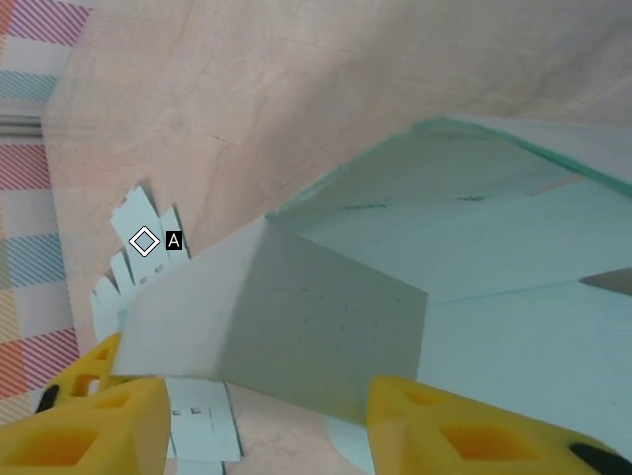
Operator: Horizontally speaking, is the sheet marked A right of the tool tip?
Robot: No
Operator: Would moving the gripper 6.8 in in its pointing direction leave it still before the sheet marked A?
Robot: Yes
